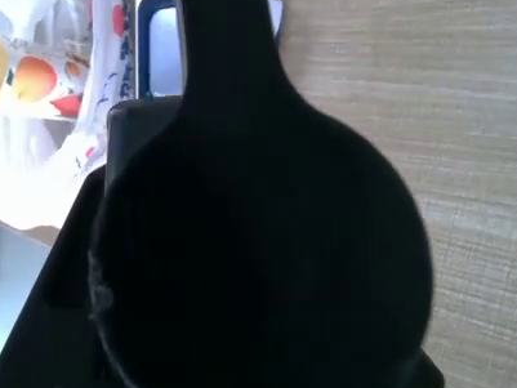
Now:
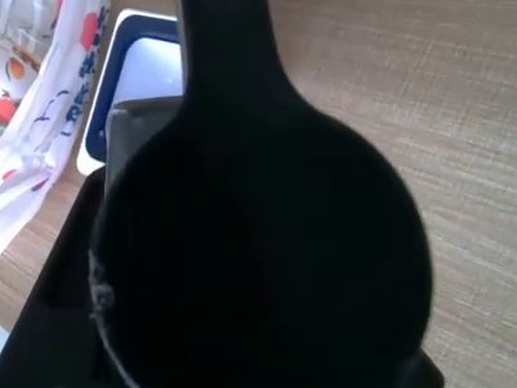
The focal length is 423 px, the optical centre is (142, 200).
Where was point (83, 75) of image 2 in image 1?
[123, 57]
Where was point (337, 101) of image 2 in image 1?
[333, 6]
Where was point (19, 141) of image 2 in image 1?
[90, 122]
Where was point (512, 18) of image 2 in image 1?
out of view
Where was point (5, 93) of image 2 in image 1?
[70, 90]
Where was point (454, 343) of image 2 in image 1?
[481, 171]
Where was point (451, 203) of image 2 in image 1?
[452, 56]
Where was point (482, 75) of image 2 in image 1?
out of view
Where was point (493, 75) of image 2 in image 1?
out of view
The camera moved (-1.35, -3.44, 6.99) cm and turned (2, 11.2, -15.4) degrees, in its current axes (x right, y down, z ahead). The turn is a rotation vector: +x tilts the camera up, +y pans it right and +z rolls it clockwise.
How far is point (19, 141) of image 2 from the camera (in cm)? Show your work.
Match in image 1: (90, 122)
Lens distortion: small
Without the rotation = (90, 122) rotated by (-2, -11.2, 15.4) degrees = (26, 112)
Shift in y = 112 - 141 = -29 px
Pixels from centre = 112 - 200 = -88 px
Depth = (focal length × move down - pixels from centre × move ahead) / shift = (423 × (-3.44) - (-88) × 6.99) / (-29) = (-1455.12 - (-615.12)) / (-29) = -840 / (-29) = 29.0 cm
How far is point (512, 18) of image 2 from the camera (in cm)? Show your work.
Match in image 1: out of view, so can't triangulate
Estimated depth ≈ 23.3 cm
